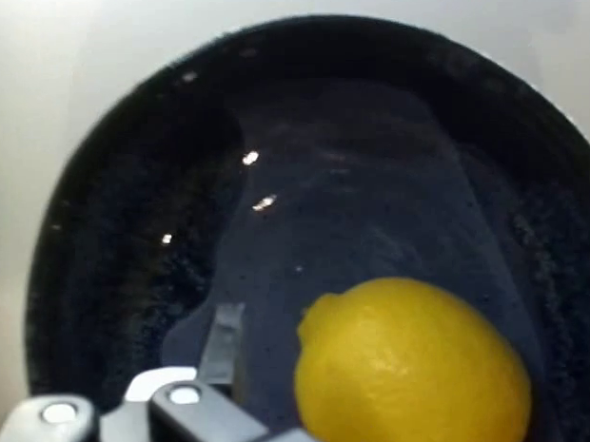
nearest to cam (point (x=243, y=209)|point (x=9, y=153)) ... point (x=243, y=209)
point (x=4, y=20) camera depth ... 314 millimetres
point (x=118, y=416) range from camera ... 116 millimetres
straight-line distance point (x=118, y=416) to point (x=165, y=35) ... 215 millimetres
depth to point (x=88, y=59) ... 305 millimetres
